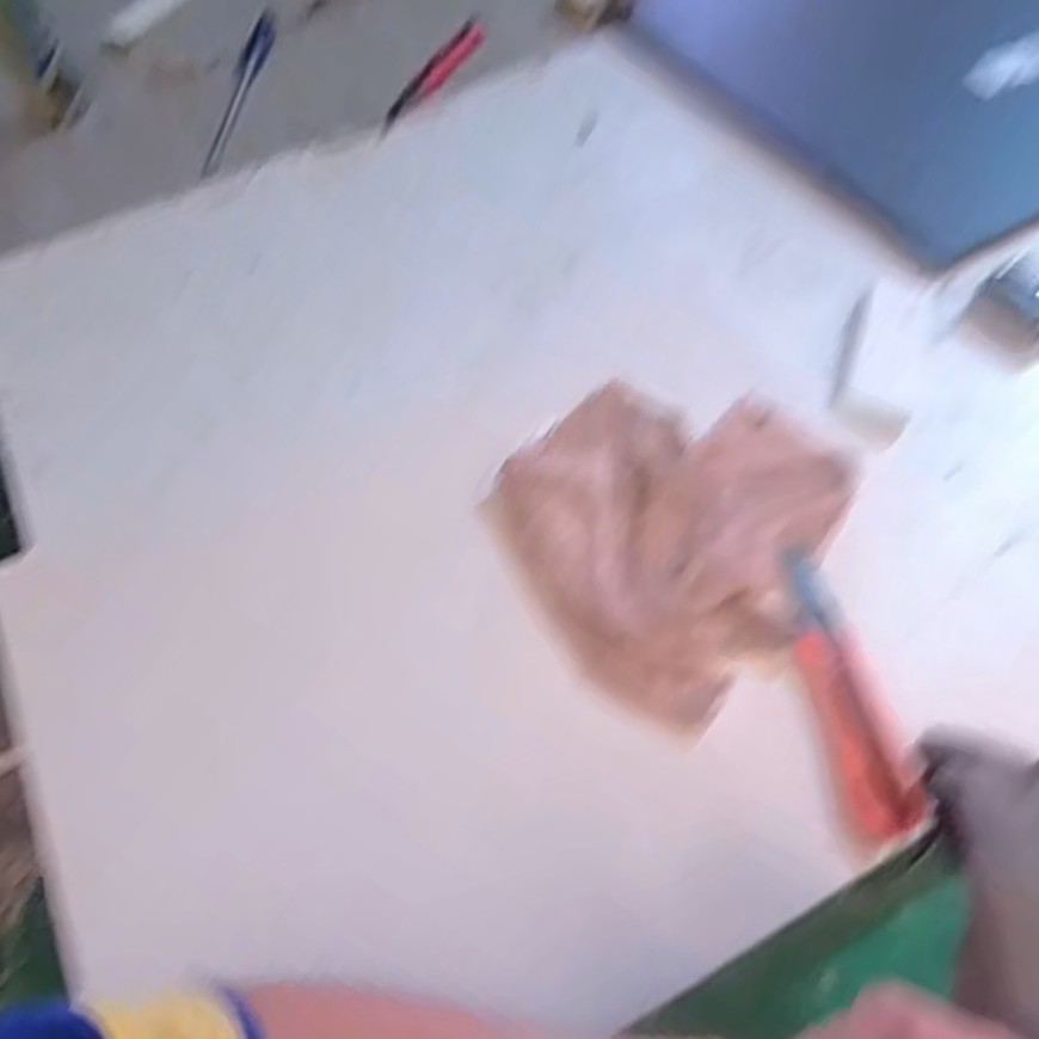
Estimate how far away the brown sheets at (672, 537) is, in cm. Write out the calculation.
Opposite edges: (495, 482), (794, 631)
Physical size: about 22.9 cm
Size in pixels = sqrt((794 - 495)^2 + (631 - 482)^2) = 334 px
Focal length: about 920 px
Depth = focal length * physical size / size in pixels = 920 * 22.9 / 334 = 63.1 cm
